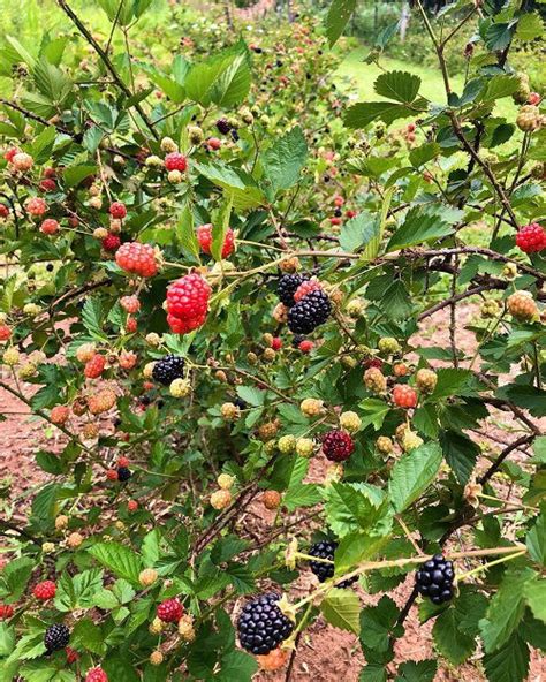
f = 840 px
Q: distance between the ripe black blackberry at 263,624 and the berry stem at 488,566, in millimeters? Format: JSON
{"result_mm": 92}
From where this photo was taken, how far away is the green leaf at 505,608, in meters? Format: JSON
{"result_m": 0.294}
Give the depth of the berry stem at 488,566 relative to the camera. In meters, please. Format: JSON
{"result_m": 0.312}
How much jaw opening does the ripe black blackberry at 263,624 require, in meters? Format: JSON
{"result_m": 0.021}
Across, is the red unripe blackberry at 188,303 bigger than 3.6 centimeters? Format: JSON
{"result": false}
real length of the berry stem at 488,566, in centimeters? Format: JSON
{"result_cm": 2.8}
